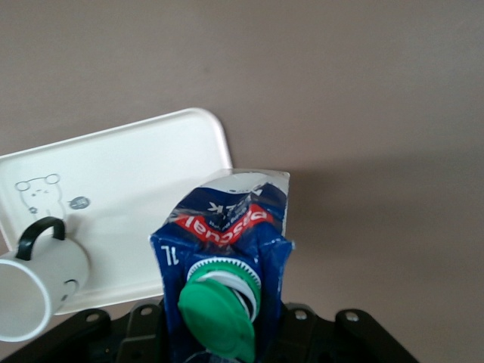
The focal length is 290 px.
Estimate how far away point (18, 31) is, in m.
0.34
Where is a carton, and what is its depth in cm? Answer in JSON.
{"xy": [227, 241], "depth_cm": 11.2}
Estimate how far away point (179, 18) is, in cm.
33.0
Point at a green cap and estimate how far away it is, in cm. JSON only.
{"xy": [219, 316], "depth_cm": 9.8}
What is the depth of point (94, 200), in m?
0.37
